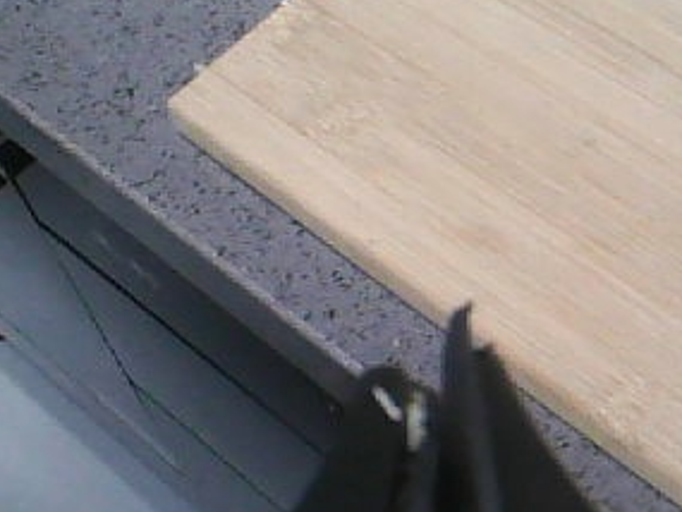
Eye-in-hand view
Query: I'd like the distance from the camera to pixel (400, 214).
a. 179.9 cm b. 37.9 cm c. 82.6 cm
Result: b
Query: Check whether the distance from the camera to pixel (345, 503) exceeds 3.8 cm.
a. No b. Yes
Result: b
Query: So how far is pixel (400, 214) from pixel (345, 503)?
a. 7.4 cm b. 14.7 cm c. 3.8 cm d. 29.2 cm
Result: d
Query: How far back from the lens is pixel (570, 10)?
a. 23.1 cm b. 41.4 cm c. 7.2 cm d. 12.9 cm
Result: b
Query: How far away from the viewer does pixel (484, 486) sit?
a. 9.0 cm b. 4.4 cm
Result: a
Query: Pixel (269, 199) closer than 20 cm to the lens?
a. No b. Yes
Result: a
